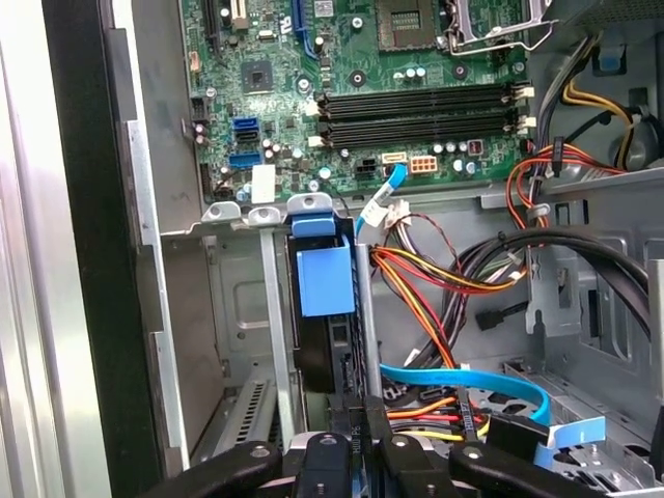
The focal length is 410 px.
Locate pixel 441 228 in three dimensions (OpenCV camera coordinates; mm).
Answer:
(84, -20, 315)

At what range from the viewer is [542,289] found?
0.877 ft

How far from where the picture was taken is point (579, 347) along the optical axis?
273mm

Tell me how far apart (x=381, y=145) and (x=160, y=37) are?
15.8 centimetres

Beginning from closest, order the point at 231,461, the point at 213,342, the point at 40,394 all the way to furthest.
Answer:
the point at 231,461, the point at 213,342, the point at 40,394

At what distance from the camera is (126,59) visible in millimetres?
143

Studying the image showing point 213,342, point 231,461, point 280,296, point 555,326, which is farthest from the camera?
point 213,342

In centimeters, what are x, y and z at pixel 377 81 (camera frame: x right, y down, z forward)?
(3.3, -12.5, 29.6)

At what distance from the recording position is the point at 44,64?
302mm

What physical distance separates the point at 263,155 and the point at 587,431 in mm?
245

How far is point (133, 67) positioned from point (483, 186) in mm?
252

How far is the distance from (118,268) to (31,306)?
0.235 meters

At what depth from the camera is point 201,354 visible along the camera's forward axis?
0.867ft

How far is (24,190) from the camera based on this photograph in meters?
0.307

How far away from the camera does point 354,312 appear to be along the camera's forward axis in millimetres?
168

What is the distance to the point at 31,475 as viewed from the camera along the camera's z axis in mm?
321

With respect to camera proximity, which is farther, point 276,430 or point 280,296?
point 276,430

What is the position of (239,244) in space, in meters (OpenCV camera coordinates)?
(-0.071, -0.008, 0.313)

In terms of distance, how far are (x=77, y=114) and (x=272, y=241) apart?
0.262 ft

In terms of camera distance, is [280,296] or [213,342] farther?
[213,342]

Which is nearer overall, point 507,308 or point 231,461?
point 231,461

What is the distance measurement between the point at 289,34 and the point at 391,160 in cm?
11.5

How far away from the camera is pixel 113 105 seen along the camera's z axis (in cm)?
14.0
